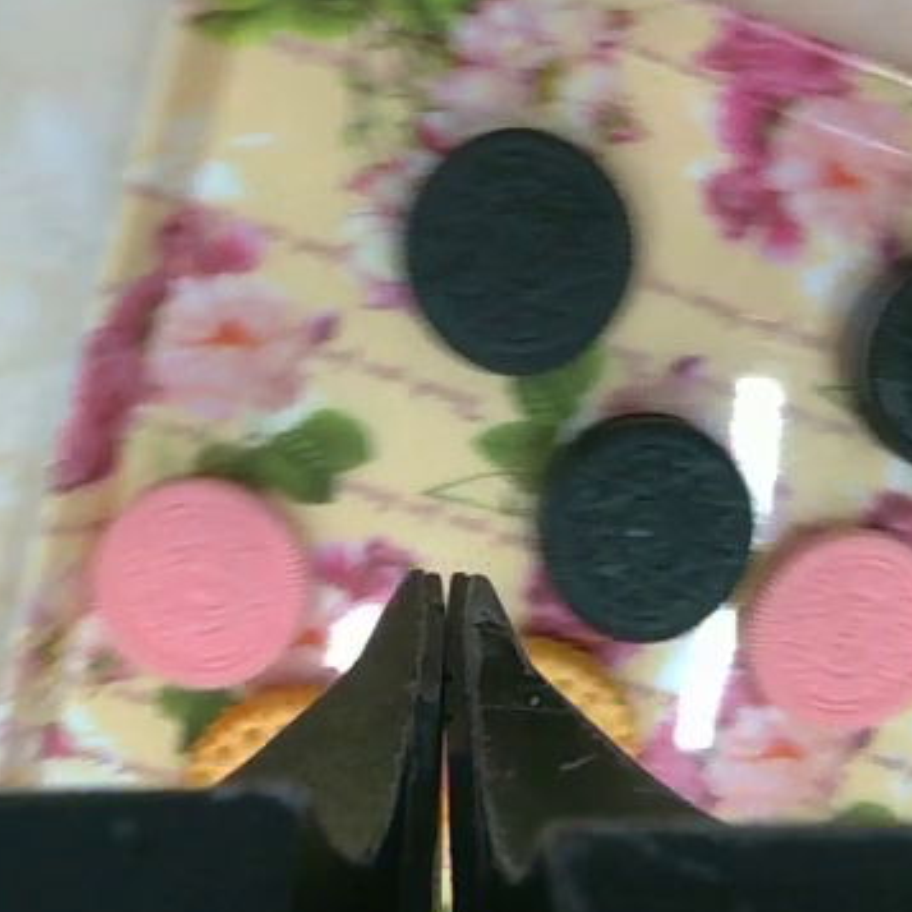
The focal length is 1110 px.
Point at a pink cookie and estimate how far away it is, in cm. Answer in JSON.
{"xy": [200, 560], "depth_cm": 22.6}
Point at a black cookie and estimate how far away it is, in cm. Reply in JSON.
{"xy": [514, 218], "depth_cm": 20.9}
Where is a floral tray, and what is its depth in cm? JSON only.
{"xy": [387, 31], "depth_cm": 21.4}
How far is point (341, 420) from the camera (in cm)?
22.8
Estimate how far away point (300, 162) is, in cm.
21.8
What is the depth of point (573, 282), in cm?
21.1
